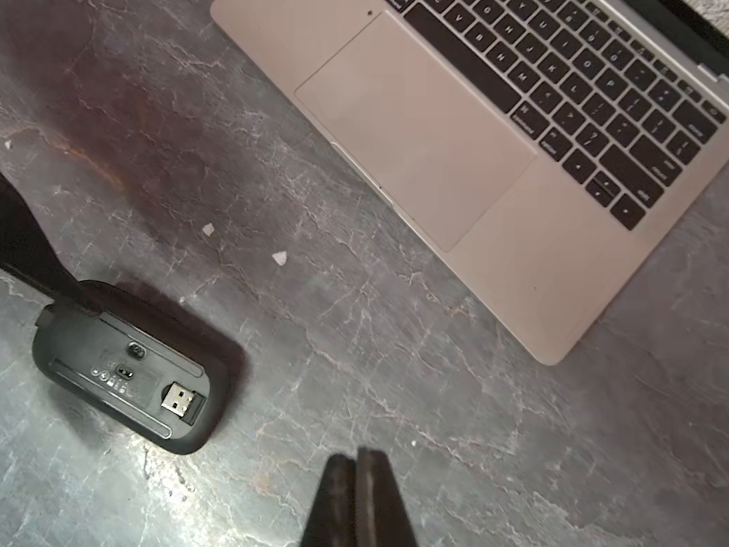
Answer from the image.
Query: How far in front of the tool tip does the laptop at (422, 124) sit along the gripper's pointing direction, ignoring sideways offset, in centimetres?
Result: About 22.9 cm, forward only.
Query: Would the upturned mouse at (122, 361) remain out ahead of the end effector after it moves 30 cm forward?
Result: no
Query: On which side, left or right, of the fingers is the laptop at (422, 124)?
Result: Right!
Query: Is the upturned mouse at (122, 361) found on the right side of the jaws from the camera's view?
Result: no
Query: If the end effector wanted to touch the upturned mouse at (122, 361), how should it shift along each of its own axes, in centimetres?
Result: Shift 12.6 cm to the left, 8.9 cm down and 12.7 cm forward.
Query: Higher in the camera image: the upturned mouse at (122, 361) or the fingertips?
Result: In the camera image, the upturned mouse at (122, 361) appears higher than the fingertips.
